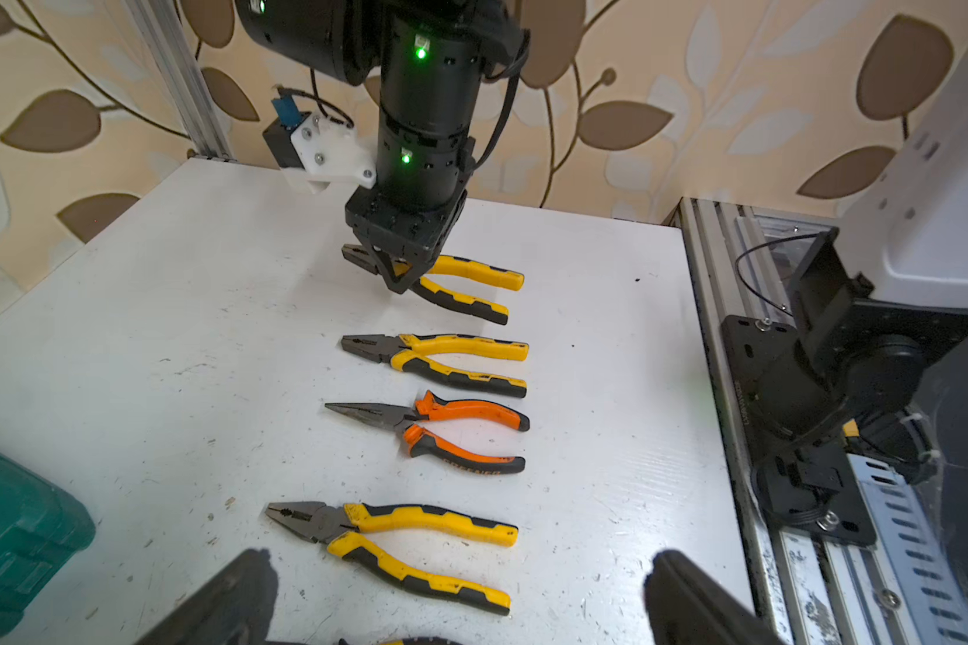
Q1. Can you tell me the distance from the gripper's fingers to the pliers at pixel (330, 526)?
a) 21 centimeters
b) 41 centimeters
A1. a)

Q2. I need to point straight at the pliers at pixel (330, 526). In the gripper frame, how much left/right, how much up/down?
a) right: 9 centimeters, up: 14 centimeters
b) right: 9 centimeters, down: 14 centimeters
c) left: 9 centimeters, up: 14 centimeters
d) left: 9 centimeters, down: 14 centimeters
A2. d)

